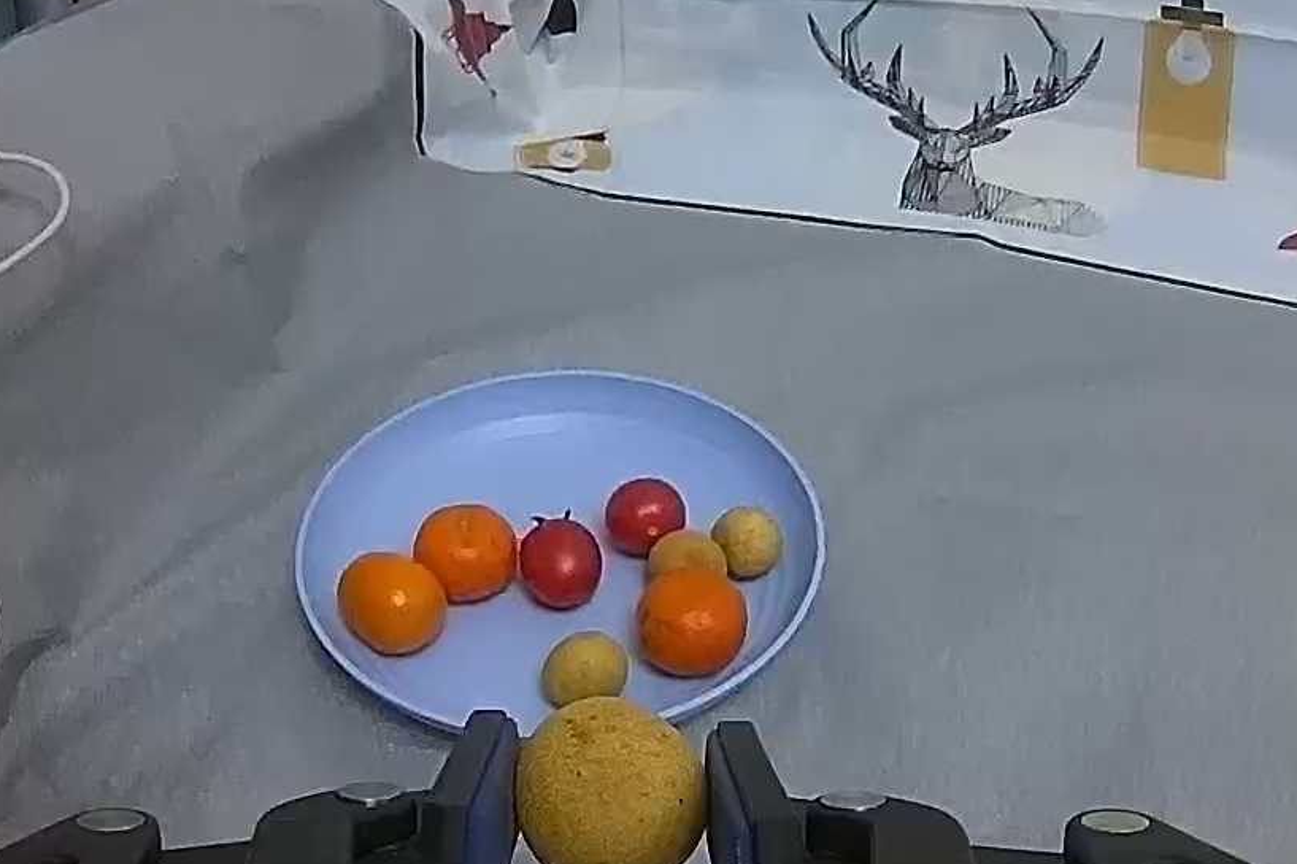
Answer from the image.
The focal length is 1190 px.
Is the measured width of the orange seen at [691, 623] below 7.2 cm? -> yes
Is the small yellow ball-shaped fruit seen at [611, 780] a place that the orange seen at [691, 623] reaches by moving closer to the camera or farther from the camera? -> closer
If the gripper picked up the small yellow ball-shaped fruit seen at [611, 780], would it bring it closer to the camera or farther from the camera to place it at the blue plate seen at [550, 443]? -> farther
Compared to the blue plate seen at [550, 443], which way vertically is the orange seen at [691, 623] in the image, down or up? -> down
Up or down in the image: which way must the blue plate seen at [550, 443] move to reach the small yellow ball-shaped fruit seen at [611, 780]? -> down
